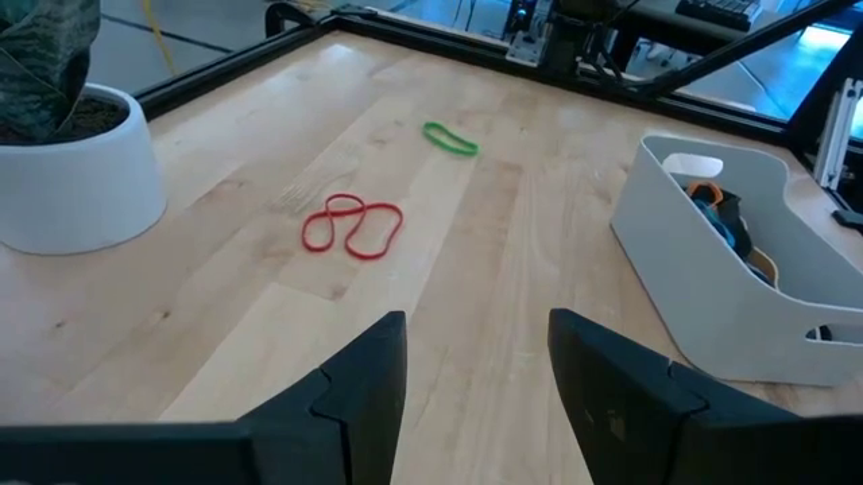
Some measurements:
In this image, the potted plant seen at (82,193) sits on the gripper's left.
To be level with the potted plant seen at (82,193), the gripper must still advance 0.151 meters.
